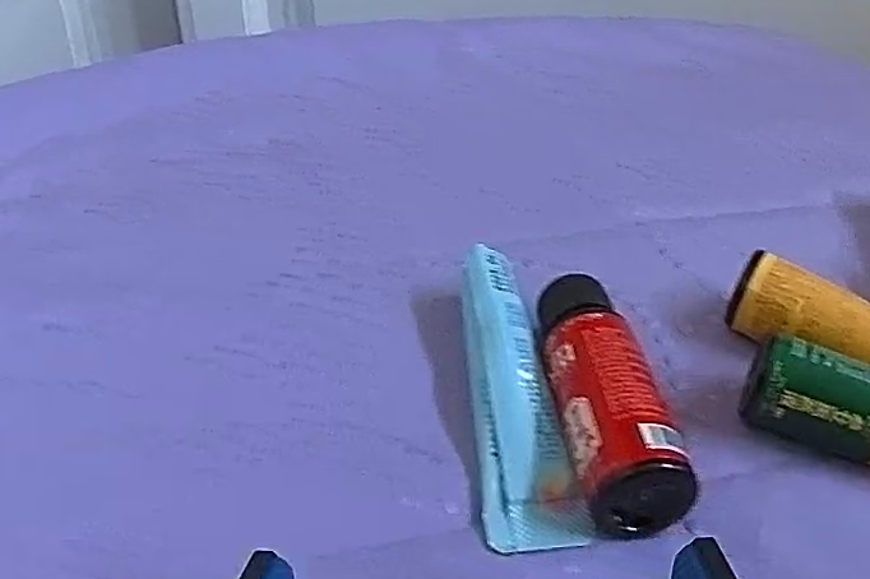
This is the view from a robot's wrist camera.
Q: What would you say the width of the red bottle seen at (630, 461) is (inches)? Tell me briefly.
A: It measures about 0.9 in.
